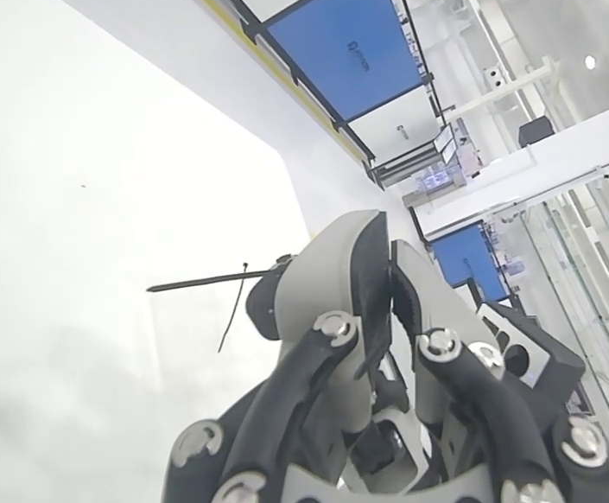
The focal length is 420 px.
- Checking: how far is the surface at [250, 105] from my camera right now (meters)?
= 1.90
- please estimate depth for the surface at [419, 105]
Give it in meters.
= 2.87
- Measure the straight-line distance from the surface at [267, 120] to the surface at [569, 75]. Give it in meters.
= 4.12
- For this image, determine the depth of the surface at [5, 15]. Give it in meters.
= 0.38
- Need to know the nearer one: the surface at [25, 37] or the surface at [569, 75].
= surface at [25, 37]
